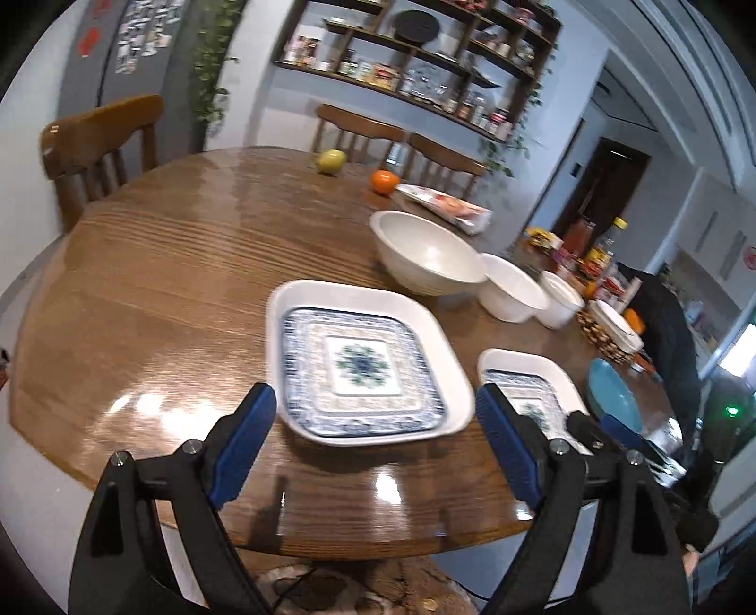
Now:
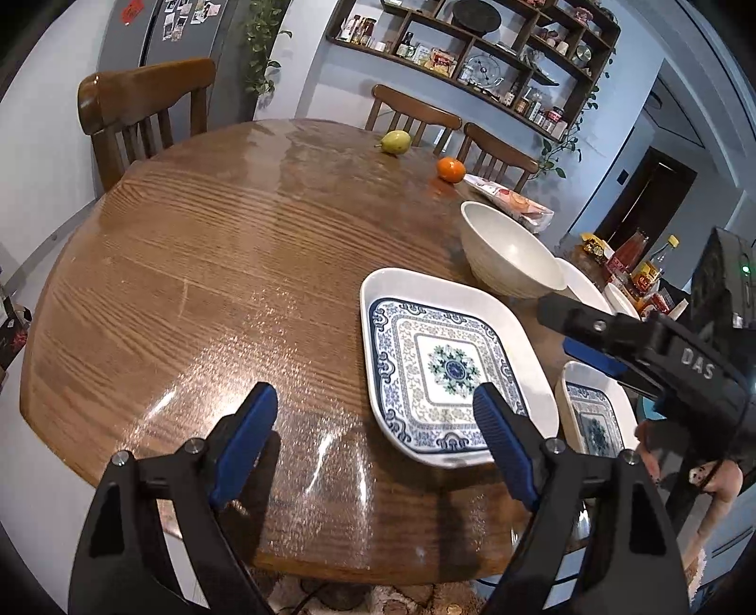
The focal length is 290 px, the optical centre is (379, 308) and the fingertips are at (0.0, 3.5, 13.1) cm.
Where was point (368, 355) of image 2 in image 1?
[275, 356]
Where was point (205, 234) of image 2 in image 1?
[152, 266]
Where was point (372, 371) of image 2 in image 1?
[277, 369]
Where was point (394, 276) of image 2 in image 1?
[305, 288]
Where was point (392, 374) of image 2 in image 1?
[300, 371]
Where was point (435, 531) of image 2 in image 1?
[346, 508]
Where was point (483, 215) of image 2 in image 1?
[403, 223]
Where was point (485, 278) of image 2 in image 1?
[401, 281]
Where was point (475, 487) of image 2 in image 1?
[384, 469]
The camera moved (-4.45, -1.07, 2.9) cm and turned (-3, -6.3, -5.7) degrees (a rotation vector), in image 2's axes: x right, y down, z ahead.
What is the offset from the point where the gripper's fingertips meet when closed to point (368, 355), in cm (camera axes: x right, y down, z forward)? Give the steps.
Match in image 1: (275, 356)
Lens distortion: too large to triangulate
Depth ≈ 16.9 cm
Right of the camera = (x - centre x) × depth / focal length = (368 - 379) × 16.9 / 290 = -0.6 cm
Down from the camera = (y - centre y) × depth / focal length = (355 - 308) × 16.9 / 290 = 2.7 cm
From the fingertips = (right, down, depth) - fingertips = (-0.6, 2.7, 16.9) - (0.0, 3.5, 13.1) = (-0.6, -0.8, 3.8) cm
Between the fingers? no
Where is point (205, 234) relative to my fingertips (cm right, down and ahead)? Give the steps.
Match in image 1: (152, 266)
Lens distortion: too large to triangulate
Depth ≈ 20.1 cm
Right of the camera ≈ -14.2 cm
Down from the camera ≈ -6.1 cm
From the fingertips = (right, down, depth) - fingertips = (-14.2, -6.1, 20.1) - (0.0, 3.5, 13.1) = (-14.2, -9.6, 7.0) cm
Between the fingers? no
